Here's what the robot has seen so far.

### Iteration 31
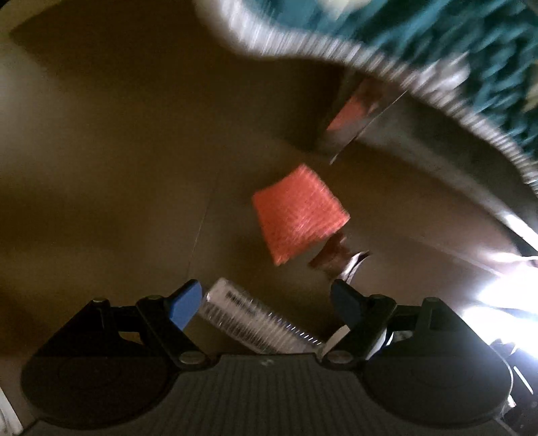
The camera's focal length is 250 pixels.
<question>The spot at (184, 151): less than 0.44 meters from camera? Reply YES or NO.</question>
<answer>YES</answer>

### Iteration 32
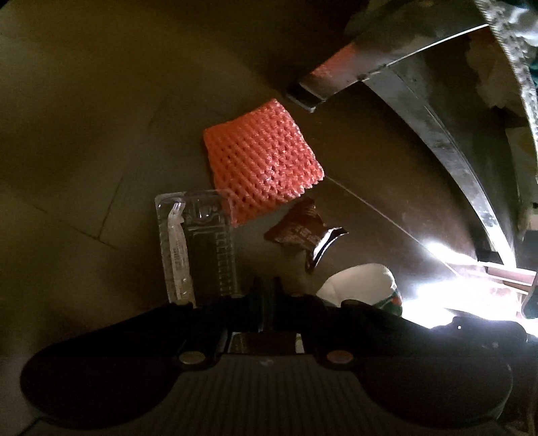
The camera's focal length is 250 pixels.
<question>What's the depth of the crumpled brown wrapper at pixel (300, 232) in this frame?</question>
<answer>Somewhere near 0.240 meters.</answer>
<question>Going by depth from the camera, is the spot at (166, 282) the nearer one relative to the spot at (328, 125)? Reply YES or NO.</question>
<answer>YES</answer>
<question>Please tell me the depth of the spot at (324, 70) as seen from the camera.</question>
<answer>Estimated at 0.195 meters.</answer>

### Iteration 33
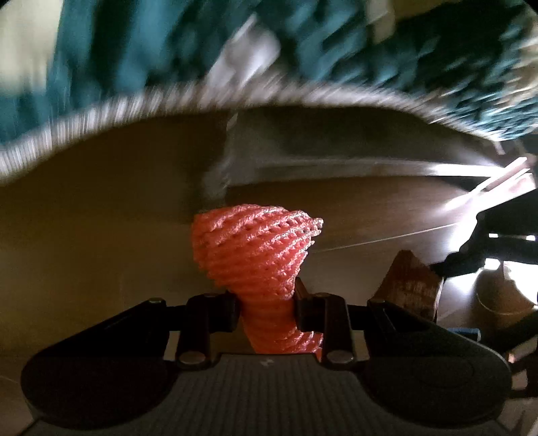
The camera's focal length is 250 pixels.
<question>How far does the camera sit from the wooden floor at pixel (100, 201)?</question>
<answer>0.291 meters from the camera.</answer>
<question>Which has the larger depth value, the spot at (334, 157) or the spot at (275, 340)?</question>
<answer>Farther: the spot at (334, 157)</answer>
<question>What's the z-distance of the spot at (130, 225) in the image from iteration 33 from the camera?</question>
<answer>I'd estimate 0.291 meters.</answer>
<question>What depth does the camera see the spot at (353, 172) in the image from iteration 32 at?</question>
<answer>The depth is 0.277 meters.</answer>
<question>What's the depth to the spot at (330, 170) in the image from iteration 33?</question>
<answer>Maybe 0.262 meters.</answer>
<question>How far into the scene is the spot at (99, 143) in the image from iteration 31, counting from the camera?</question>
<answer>Somewhere near 0.279 meters.</answer>
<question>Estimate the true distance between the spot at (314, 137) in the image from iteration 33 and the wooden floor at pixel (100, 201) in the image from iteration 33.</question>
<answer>approx 0.285 meters</answer>
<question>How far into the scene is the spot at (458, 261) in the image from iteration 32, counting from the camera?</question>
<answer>Close to 0.406 meters.</answer>
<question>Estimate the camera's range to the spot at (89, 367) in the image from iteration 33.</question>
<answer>About 0.045 meters from the camera.</answer>
